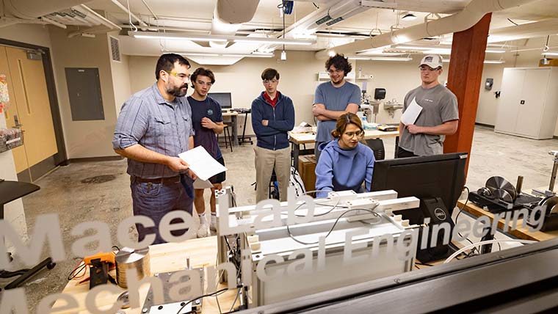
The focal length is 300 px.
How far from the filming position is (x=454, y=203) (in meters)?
1.28

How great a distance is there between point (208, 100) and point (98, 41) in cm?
373

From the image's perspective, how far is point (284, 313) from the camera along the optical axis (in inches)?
21.3

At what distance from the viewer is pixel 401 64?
9.45 meters

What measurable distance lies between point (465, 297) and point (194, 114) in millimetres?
2503

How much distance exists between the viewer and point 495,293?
570mm

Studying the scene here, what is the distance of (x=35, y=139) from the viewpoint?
4.52 meters

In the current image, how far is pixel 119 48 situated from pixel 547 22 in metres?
7.30

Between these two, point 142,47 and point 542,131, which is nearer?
point 142,47

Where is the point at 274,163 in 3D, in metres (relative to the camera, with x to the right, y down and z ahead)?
(-0.05, 0.07, 3.03)

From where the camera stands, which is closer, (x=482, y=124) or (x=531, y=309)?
(x=531, y=309)

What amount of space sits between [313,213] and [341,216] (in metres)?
0.08

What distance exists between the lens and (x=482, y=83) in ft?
32.1

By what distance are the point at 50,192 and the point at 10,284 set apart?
293 centimetres

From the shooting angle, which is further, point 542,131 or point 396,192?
point 542,131

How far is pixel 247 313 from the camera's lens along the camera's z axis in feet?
1.81

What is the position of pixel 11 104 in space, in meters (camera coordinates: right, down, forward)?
(-3.50, -0.69, 3.92)

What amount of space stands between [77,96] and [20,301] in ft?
19.4

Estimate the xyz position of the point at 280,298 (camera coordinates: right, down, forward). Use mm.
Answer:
(4, 306, 646)

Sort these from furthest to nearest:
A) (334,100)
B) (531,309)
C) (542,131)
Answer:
(542,131), (334,100), (531,309)

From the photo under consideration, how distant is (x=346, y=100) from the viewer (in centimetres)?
278

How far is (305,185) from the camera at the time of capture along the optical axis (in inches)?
137

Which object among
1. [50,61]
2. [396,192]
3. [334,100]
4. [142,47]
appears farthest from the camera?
[142,47]
